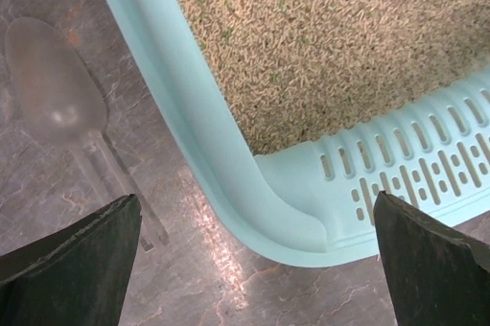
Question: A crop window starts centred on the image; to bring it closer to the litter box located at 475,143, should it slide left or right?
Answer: Right

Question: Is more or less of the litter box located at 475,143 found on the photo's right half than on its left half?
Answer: More

